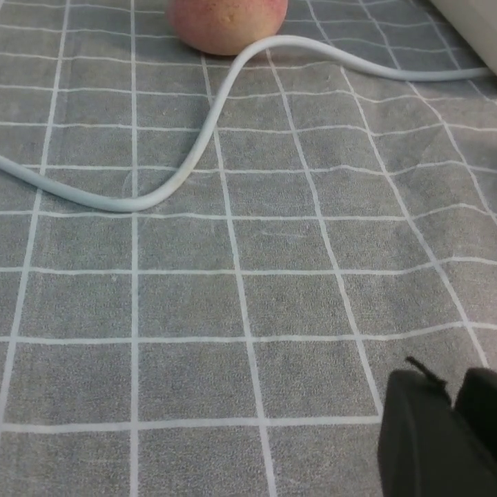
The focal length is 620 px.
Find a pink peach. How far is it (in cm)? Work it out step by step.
Position in the image: (226, 24)
Edges: (172, 27), (279, 27)
Apparent span = 279 - 172 = 107 px
Physical span: about 7.0 cm
Distance = focal length * physical span / apparent span = 620 * 7.0 / 107 = 40.6 cm
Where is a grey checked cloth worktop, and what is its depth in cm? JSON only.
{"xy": [32, 289], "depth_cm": 25.8}
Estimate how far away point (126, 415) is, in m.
0.22
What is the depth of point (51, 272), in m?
0.27
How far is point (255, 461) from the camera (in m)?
0.22
